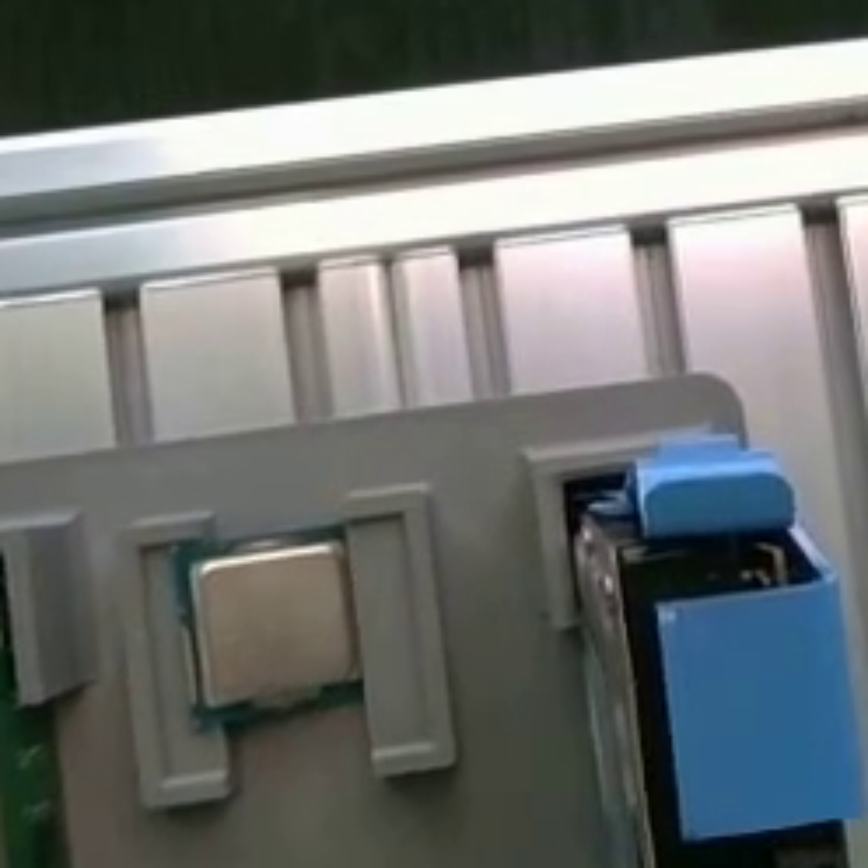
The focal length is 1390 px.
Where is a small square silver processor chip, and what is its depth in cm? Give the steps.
Location: (274, 624)
Edges: (264, 542), (282, 706)
Size in pixels = sqrt((282 - 264)^2 + (706 - 542)^2) = 165 px
Physical size: about 3.4 cm
Depth = focal length * physical size / size in pixels = 1390 * 3.4 / 165 = 28.6 cm
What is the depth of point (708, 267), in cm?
31.5
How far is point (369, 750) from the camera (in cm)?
29.4
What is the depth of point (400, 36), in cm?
111.3
